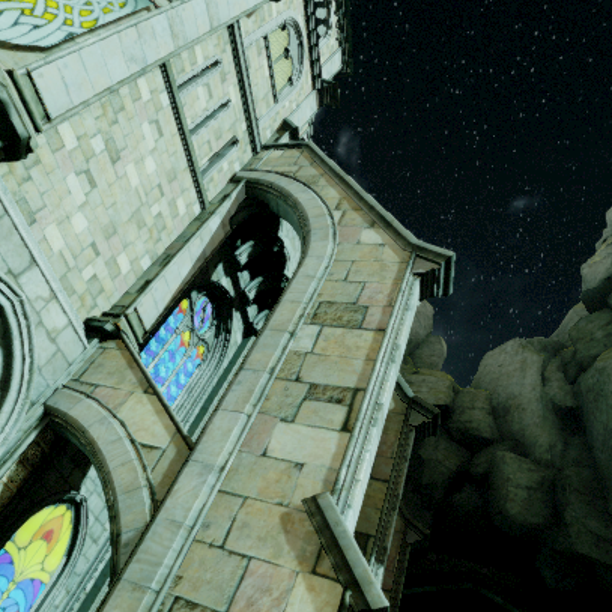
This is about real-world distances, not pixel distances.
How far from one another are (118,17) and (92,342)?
232 inches

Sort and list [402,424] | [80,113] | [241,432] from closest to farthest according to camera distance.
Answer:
1. [241,432]
2. [80,113]
3. [402,424]

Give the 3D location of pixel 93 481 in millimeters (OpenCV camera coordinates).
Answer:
(-4388, 3631, 9128)

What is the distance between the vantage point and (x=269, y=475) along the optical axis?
228 inches

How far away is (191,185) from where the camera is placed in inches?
476

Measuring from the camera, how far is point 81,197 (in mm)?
8696

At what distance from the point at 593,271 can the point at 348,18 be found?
1553 centimetres

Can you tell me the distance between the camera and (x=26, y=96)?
6857 millimetres

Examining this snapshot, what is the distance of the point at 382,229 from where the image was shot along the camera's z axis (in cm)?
1037

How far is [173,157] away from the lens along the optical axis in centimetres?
1133

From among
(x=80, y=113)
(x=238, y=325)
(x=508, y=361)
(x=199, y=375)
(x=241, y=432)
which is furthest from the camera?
(x=508, y=361)

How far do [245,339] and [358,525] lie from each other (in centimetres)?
715

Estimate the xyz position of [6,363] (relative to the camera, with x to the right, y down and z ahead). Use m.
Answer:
(-4.68, 0.89, 7.01)

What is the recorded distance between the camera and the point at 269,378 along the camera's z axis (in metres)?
7.12

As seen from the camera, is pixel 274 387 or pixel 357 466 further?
pixel 274 387

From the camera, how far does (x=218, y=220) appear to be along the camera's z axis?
12417 mm

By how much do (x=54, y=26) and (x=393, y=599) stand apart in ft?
51.3

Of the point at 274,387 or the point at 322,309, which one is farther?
the point at 322,309

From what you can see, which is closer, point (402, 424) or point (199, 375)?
point (402, 424)

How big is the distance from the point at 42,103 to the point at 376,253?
6099mm

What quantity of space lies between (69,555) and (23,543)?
7.86 feet

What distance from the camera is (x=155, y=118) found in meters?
10.6

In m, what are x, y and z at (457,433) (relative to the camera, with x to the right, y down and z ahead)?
(5.70, 4.97, 18.50)
